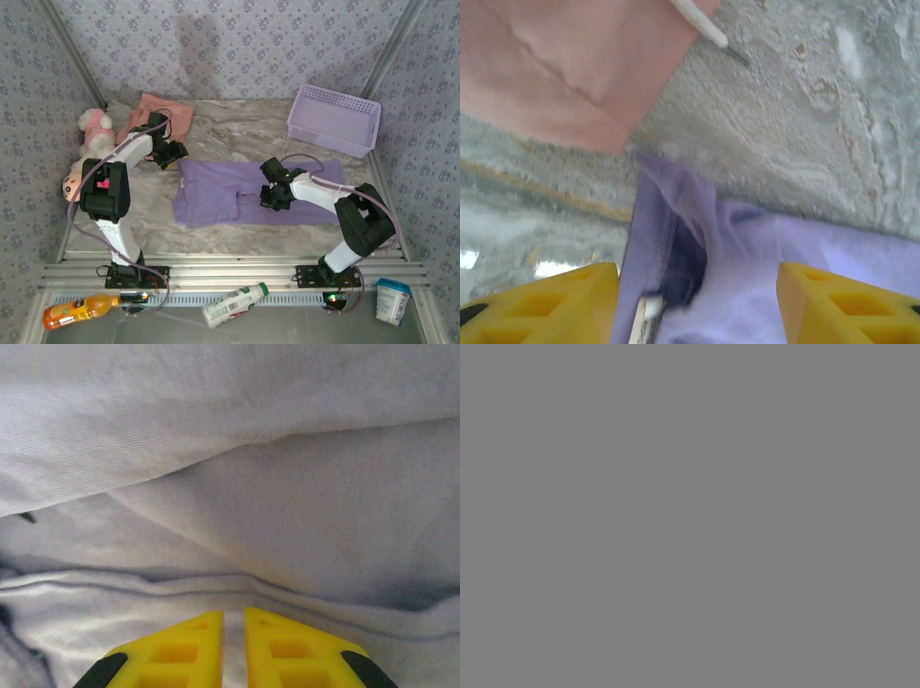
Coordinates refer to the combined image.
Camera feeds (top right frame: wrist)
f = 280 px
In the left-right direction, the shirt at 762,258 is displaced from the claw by 4 cm to the right.
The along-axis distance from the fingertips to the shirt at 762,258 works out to 5 cm.
